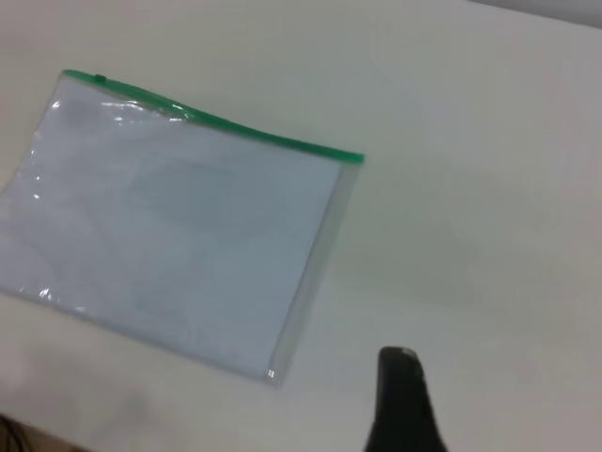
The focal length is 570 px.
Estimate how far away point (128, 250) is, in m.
0.523
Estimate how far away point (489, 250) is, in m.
0.512
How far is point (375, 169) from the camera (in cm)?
55.6
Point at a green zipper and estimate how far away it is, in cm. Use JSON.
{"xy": [126, 89], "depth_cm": 60.8}
